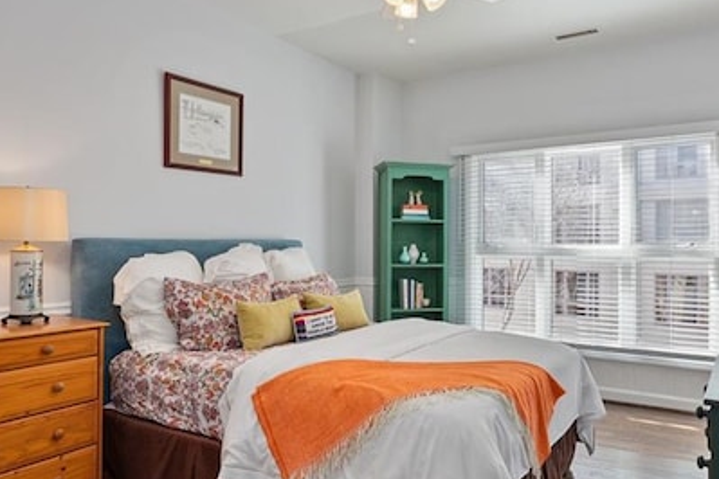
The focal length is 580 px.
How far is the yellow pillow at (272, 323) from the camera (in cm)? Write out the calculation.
Endpoints: (235, 310), (300, 310)
Physical span ≈ 33.4 cm
Span in the image = 300 - 235 = 65 px
Distance = focal length · physical span / span in the image = 580 · 33.4 / 65 = 298.0 cm
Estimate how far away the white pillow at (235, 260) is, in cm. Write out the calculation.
Endpoints: (202, 268), (264, 255)
Physical span ≈ 39.0 cm
Span in the image = √((264 - 202)² + (268 - 255)²) = 63 px
Distance = focal length · physical span / span in the image = 580 · 39.0 / 63 = 359.0 cm
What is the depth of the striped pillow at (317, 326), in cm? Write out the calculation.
Endpoints: (292, 327), (336, 319)
Physical span ≈ 24.8 cm
Span in the image = √((336 - 292)² + (327 - 319)²) = 45 px
Distance = focal length · physical span / span in the image = 580 · 24.8 / 45 = 319.6 cm
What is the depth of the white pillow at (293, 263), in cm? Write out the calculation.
Endpoints: (266, 263), (313, 263)
Physical span ≈ 32.6 cm
Span in the image = 313 - 266 = 47 px
Distance = focal length · physical span / span in the image = 580 · 32.6 / 47 = 402.3 cm
